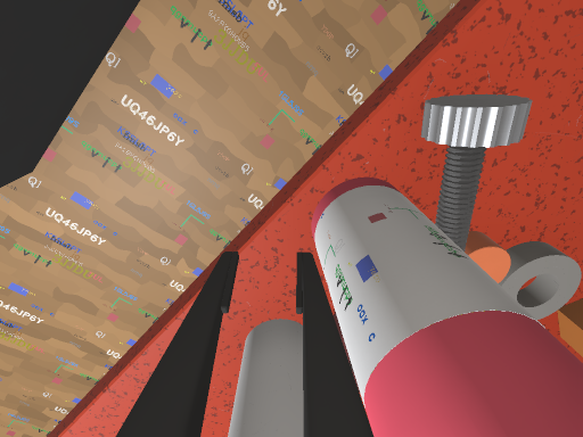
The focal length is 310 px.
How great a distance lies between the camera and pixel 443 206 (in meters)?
0.185

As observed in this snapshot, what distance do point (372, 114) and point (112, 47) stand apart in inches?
29.96

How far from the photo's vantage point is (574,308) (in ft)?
0.871

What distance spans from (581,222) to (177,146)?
0.799 metres

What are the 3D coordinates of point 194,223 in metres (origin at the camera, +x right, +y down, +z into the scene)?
(-0.285, 0.015, 0.920)

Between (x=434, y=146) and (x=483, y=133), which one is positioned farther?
(x=434, y=146)

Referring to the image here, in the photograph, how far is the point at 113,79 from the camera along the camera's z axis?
73.3 cm

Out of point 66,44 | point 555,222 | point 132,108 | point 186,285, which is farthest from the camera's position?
point 186,285

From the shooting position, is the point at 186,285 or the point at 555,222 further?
the point at 186,285

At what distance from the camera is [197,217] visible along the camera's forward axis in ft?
2.994

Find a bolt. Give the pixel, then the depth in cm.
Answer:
(465, 163), 16.9 cm

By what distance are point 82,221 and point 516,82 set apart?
1.009m

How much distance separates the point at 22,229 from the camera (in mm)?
879

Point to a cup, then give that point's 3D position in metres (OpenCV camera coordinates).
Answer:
[270,382], at (-0.013, 0.101, 0.193)

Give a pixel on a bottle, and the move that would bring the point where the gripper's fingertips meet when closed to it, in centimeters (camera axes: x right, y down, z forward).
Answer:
[436, 328], offset (5.3, 1.7, -4.1)

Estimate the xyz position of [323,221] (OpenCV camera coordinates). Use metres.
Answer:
(0.019, 0.002, 0.186)

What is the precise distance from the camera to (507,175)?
21.0cm

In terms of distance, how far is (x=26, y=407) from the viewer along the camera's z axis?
1.205 metres

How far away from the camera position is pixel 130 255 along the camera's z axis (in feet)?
3.110

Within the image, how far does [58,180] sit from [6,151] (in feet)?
0.707
